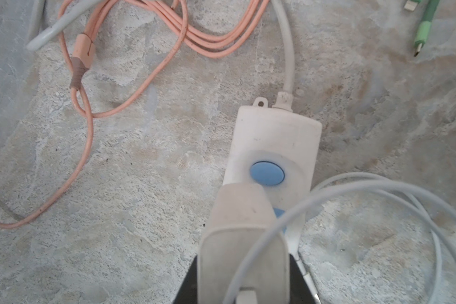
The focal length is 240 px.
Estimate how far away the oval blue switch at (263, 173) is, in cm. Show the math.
Actual size ≈ 2.0 cm
Edges: (250, 173), (284, 173)
Size in the image = 284 - 250 = 34 px
Distance from the camera = focal length · actual size / size in the image = 240 · 2.0 / 34 = 14.1 cm
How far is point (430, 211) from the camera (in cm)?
15.3
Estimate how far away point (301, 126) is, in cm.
14.1
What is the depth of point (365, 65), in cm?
16.7
